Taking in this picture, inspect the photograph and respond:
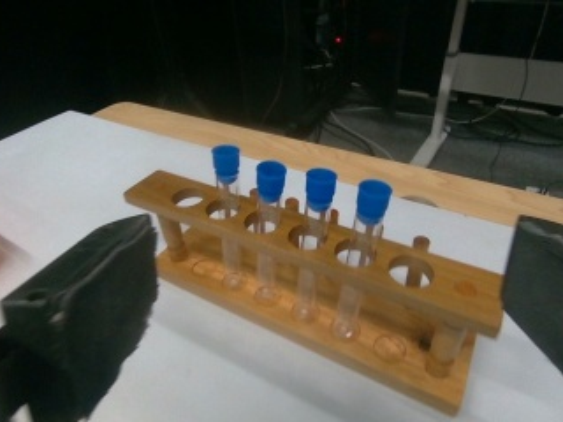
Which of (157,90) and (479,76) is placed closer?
(479,76)

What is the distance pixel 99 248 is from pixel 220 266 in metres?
0.235

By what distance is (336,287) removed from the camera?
11.01 inches

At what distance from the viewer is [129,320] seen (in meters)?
0.077

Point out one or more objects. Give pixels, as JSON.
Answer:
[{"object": "wooden test-tube rack", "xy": [331, 291]}]

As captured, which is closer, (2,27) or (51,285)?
(51,285)

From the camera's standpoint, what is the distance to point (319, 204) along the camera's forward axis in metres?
0.200

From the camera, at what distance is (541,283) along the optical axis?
77 mm

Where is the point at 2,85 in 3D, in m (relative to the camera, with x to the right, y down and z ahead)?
(-0.767, -0.346, 1.060)

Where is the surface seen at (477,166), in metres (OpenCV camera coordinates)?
(0.804, -0.184, 1.544)

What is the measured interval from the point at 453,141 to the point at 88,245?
1.847 m

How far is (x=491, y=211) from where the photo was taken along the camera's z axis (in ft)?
1.270

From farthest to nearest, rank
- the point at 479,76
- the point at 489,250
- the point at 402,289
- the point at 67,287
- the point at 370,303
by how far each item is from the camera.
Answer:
the point at 479,76
the point at 489,250
the point at 370,303
the point at 402,289
the point at 67,287

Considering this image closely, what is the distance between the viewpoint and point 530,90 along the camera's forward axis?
1413 mm

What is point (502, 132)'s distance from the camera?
174.3 centimetres

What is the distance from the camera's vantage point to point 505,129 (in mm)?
1770

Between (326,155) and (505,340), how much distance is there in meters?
0.305

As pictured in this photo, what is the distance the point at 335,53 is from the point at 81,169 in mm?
1731
